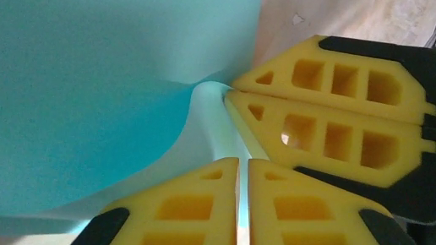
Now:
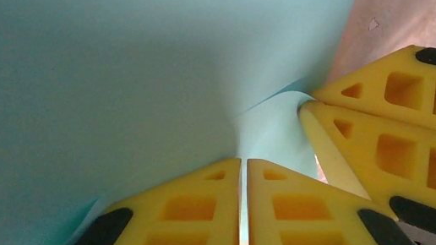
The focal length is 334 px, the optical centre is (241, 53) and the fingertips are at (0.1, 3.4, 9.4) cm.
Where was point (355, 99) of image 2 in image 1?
[267, 85]
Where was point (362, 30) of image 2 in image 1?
[284, 25]
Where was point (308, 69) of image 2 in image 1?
[227, 62]
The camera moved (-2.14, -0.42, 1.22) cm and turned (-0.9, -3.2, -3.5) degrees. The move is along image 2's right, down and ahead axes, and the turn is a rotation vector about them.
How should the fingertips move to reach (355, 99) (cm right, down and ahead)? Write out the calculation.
Same point in image 1: (267, 85)
Lens distortion: small
Without the rotation = (267, 85) rotated by (0.9, 3.2, 3.5) degrees = (284, 82)
Disparity in x = 284 - 355 = -71 px
Pixels from centre = 284 - 241 = 43 px
Depth = (focal length · move right - pixels from centre · move ahead) / disparity = (334 · (-2.14) - 43 · 1.22) / (-71) = (-714.76 - 52.46) / (-71) = -767.22 / (-71) = 10.8 cm
Right of the camera = (x - centre x) · depth / focal length = (355 - 241) · 10.8 / 334 = 3.7 cm
Down from the camera = (y - centre y) · depth / focal length = (99 - 53) · 10.8 / 334 = 1.5 cm
Offset = (right, down, depth) - fingertips = (3.7, 1.5, 10.8) - (0.1, 3.4, 9.4) = (3.6, -1.9, 1.4) cm
If I closed now, would that point be between the fingertips? no
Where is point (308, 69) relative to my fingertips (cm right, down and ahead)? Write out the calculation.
Same point in image 1: (227, 62)
Lens distortion: small
Without the rotation = (227, 62) rotated by (0.9, 3.2, 3.5) degrees = (245, 56)
Disparity in x = 245 - 308 = -63 px
Pixels from centre = 245 - 241 = 4 px
Depth = (focal length · move right - pixels from centre · move ahead) / disparity = (334 · (-2.14) - 4 · 1.22) / (-63) = (-714.76 - 4.88) / (-63) = -719.64 / (-63) = 11.4 cm
Right of the camera = (x - centre x) · depth / focal length = (308 - 241) · 11.4 / 334 = 2.3 cm
Down from the camera = (y - centre y) · depth / focal length = (69 - 53) · 11.4 / 334 = 0.5 cm
Offset = (right, down, depth) - fingertips = (2.3, 0.5, 11.4) - (0.1, 3.4, 9.4) = (2.2, -2.9, 2.0) cm
If I closed now, would that point be between the fingertips? no
